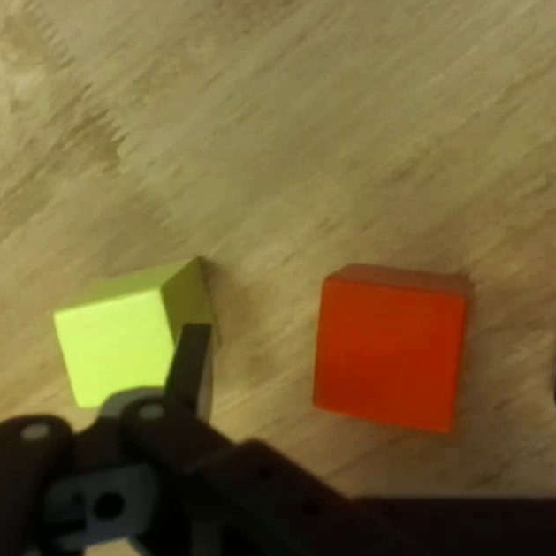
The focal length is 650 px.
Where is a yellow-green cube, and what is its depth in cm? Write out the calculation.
Pixel: (121, 327)
Edge pixels: (62, 354), (211, 313)
Size in pixels = sqrt((211 - 62)^2 + (354 - 313)^2) = 155 px
Actual size: about 4.2 cm
Depth = focal length * actual size / size in pixels = 650 * 4.2 / 155 = 17.6 cm
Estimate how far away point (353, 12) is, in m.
0.167
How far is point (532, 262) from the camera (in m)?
0.161
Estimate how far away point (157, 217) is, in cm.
19.3
